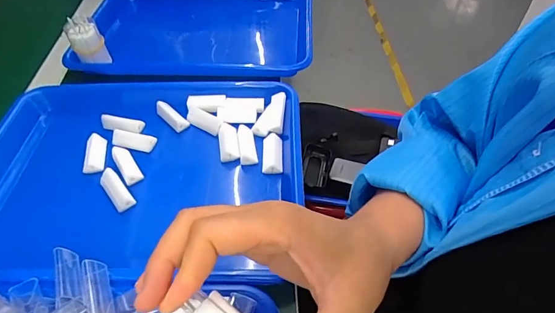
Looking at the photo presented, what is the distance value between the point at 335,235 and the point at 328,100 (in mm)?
2310

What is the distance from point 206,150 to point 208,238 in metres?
0.24

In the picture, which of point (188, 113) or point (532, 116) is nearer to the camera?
point (532, 116)

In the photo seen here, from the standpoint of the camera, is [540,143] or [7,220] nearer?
[540,143]

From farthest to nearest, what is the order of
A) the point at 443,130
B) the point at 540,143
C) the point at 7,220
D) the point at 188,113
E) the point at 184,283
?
the point at 188,113 > the point at 7,220 > the point at 443,130 > the point at 540,143 > the point at 184,283

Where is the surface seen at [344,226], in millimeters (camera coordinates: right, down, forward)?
(38, 40, 216)

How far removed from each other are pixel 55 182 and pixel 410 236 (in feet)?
1.16

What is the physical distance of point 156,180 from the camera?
39.4 cm

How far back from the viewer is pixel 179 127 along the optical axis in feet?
1.42

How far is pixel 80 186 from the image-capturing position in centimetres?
39.2

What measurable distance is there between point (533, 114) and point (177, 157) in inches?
13.04

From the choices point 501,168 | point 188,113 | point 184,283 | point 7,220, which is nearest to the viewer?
point 184,283

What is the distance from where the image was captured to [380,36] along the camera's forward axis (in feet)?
6.91

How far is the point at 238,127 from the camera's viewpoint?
0.42m

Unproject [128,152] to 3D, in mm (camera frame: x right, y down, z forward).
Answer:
(-160, -5, 404)

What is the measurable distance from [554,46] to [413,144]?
0.396 feet

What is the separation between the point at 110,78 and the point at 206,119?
0.18m

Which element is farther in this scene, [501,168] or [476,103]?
[476,103]

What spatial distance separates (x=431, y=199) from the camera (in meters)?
0.26

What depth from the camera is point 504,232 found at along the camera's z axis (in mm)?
202

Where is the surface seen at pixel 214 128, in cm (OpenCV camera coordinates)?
(-7.2, -3.1, 42.9)

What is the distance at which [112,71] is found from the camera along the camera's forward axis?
0.51 metres

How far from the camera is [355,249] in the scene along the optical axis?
0.20 meters
